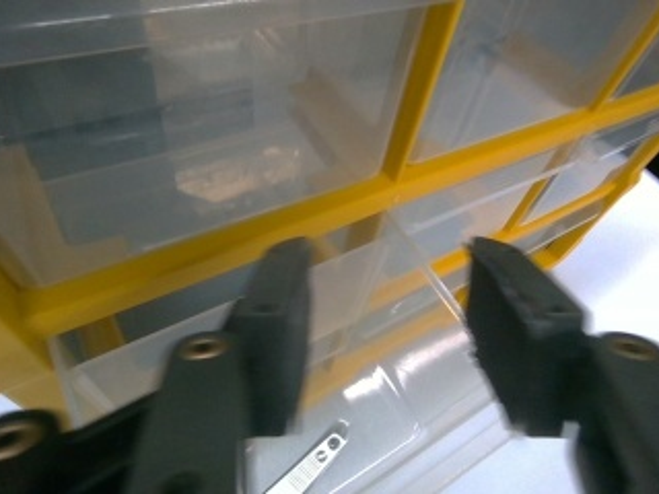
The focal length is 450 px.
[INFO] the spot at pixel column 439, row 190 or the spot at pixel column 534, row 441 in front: the spot at pixel column 439, row 190
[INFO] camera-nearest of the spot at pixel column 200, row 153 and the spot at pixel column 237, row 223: the spot at pixel column 200, row 153
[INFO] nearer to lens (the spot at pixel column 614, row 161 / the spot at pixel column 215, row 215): the spot at pixel column 215, row 215
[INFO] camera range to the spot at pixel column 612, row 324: 40.5 centimeters
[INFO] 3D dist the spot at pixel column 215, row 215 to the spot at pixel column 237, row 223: 1.0 centimeters
